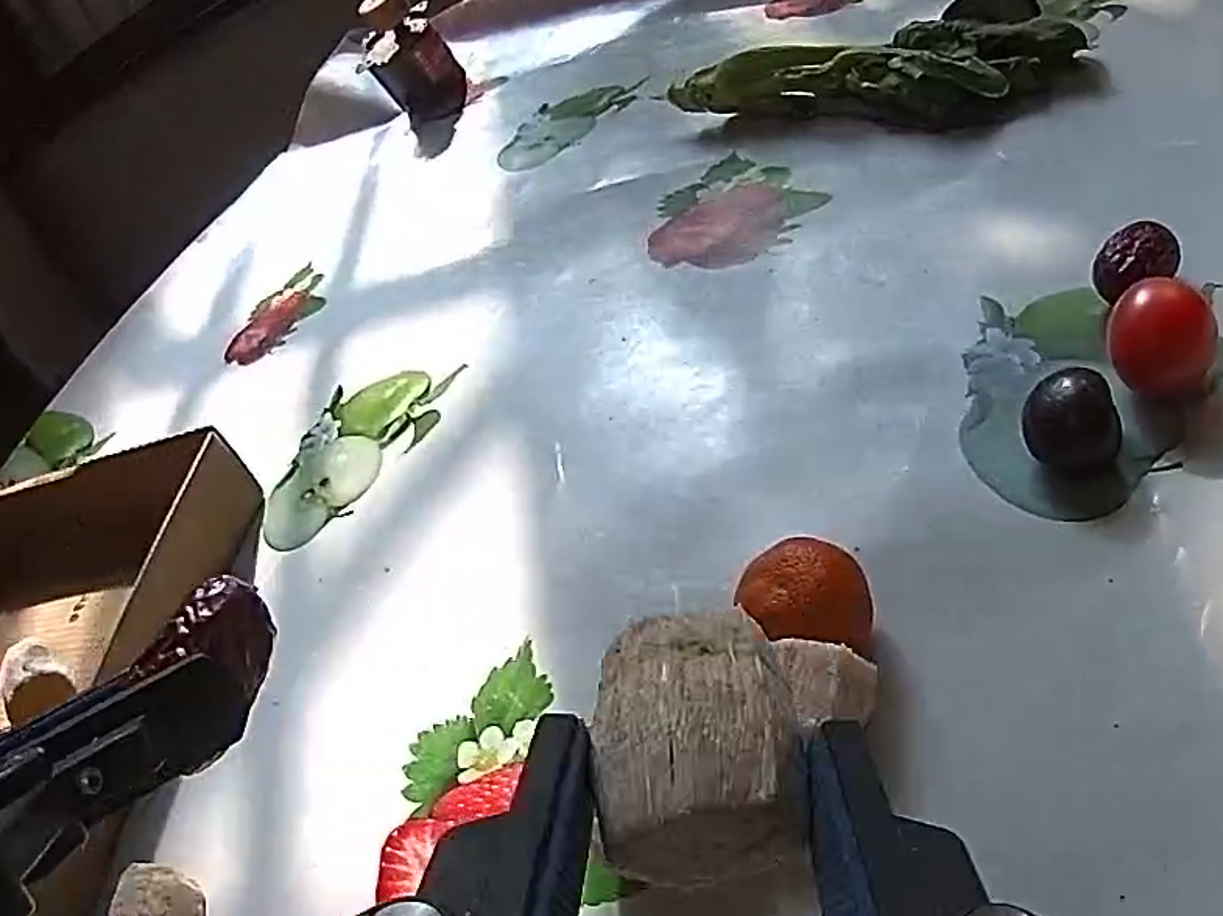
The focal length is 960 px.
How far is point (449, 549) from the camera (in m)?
0.290
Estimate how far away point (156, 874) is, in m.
0.219
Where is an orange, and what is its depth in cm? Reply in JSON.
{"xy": [801, 589], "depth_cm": 19.9}
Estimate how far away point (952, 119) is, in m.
0.350
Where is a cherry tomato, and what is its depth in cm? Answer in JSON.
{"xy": [1166, 329], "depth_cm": 21.2}
